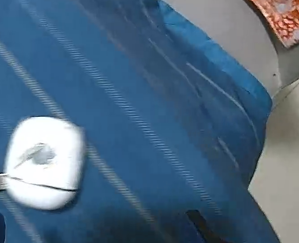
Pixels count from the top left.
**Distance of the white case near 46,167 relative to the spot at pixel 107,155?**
approx. 3.9 cm

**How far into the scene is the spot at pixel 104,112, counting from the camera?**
approx. 17.4 cm

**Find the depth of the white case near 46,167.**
approx. 14.9 cm

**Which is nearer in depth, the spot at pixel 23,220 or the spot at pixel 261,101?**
the spot at pixel 23,220

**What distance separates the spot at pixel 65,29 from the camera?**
approx. 17.7 cm

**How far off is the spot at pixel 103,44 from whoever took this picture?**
approx. 17.9 cm

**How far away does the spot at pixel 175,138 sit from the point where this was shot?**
approx. 17.6 cm

